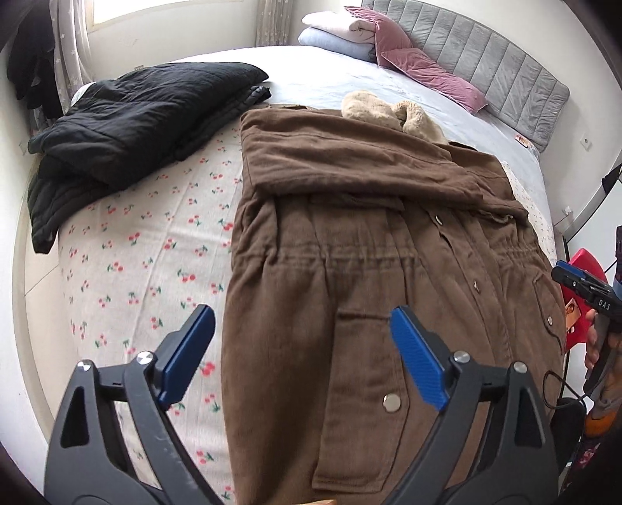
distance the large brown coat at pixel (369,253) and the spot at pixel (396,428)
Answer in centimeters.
approx. 16.5 cm
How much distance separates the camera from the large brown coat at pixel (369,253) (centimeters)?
approx. 23.0 cm
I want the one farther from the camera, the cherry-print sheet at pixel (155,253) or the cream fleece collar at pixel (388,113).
the cream fleece collar
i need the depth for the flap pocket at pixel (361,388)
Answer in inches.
approx. 6.0 in
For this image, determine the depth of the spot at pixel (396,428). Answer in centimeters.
approx. 12.9 cm
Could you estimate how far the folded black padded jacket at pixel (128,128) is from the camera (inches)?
approx. 8.8 in
